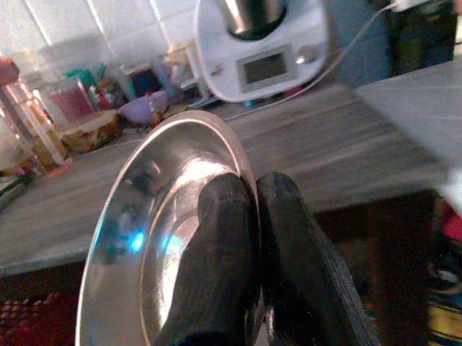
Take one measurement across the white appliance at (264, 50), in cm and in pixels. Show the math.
Physical size ≈ 28.6 cm
Edges: (198, 50), (327, 50)
Apparent size = 327 - 198 = 129 px
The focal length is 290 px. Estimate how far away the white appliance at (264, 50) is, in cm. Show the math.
Depth = focal length × physical size / apparent size = 290 × 28.6 / 129 = 64.3 cm
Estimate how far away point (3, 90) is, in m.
0.58
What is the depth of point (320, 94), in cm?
54.9
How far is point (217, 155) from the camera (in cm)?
15.1
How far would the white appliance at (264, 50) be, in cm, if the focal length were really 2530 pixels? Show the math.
Depth = focal length × physical size / apparent size = 2530 × 28.6 / 129 = 560.9 cm
